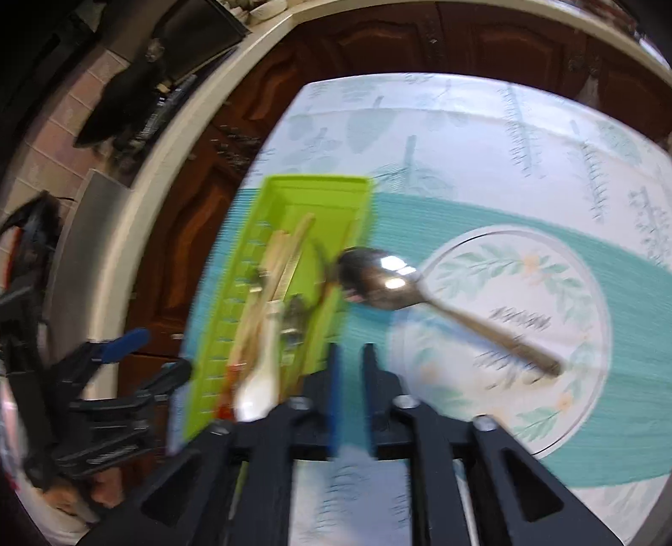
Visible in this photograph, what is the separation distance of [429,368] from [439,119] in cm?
27.1

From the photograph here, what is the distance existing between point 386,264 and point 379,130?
0.650 ft

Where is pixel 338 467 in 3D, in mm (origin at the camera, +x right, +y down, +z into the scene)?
(0, 170, 183)

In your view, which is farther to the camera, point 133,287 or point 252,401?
point 133,287

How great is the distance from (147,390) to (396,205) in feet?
0.82

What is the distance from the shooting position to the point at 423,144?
250mm

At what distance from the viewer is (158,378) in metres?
0.13

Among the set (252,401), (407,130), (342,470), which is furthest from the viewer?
(407,130)

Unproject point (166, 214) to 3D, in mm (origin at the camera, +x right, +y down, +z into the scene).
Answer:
(-267, -96, 342)

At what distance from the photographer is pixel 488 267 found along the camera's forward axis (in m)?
0.19

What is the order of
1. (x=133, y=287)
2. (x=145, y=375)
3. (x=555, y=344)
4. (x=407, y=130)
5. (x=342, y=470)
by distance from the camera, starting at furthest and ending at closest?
(x=145, y=375) → (x=133, y=287) → (x=407, y=130) → (x=342, y=470) → (x=555, y=344)

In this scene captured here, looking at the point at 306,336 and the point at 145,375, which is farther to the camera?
the point at 145,375

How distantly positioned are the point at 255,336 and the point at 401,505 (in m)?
0.21

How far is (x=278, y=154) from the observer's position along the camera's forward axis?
32.9 cm

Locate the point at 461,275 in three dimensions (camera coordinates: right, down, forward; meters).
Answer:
(0.103, 0.001, 0.197)

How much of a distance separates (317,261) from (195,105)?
0.35 m

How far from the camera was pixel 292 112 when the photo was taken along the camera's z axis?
355 mm

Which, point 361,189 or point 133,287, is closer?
point 361,189

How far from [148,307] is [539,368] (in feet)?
1.63

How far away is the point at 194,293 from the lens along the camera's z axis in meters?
0.42

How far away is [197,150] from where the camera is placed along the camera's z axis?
360 mm

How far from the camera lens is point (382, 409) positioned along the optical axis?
2.82 inches

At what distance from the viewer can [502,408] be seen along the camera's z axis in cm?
15.2
